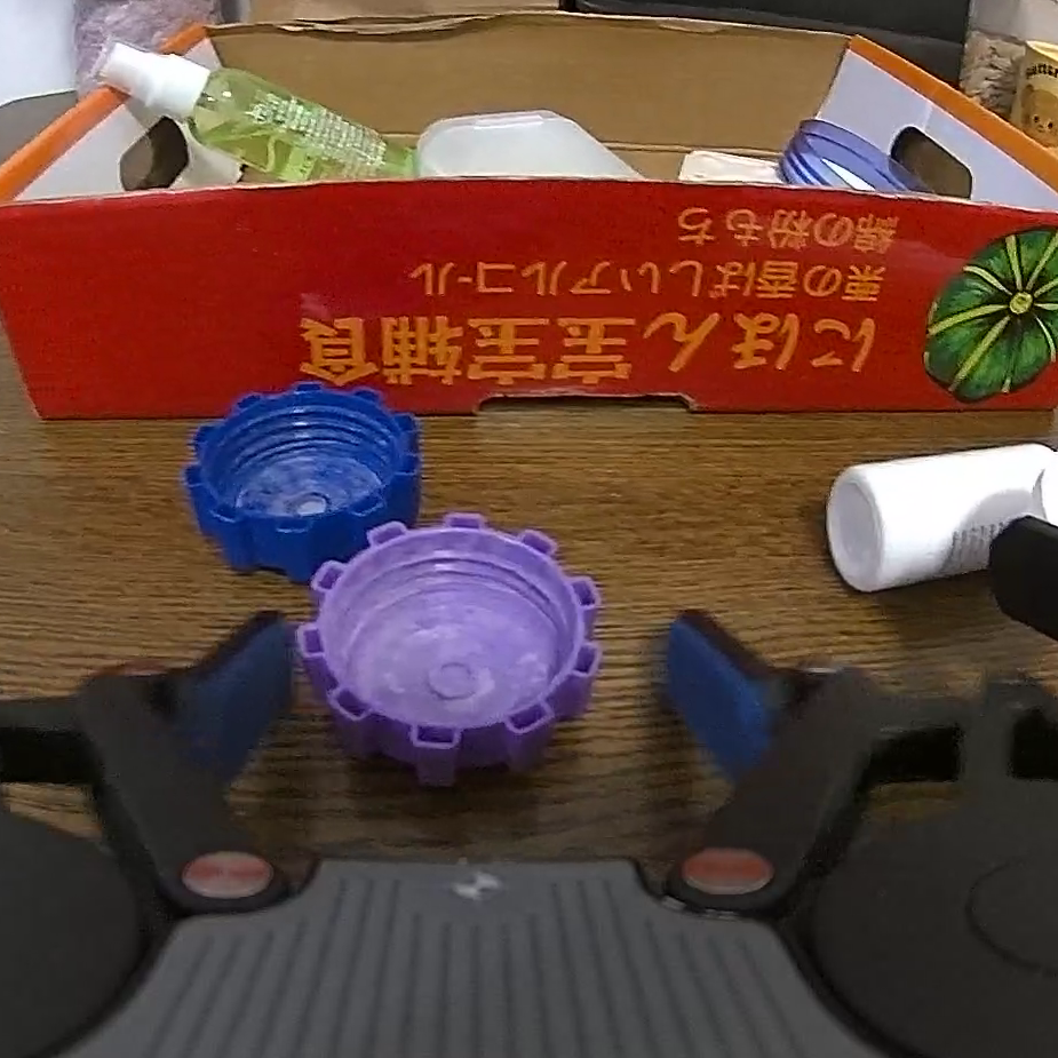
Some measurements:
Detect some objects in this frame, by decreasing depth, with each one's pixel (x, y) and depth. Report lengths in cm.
blue plastic gear cap: [293, 482], 19.5 cm
purple plastic gear cap: [448, 646], 15.4 cm

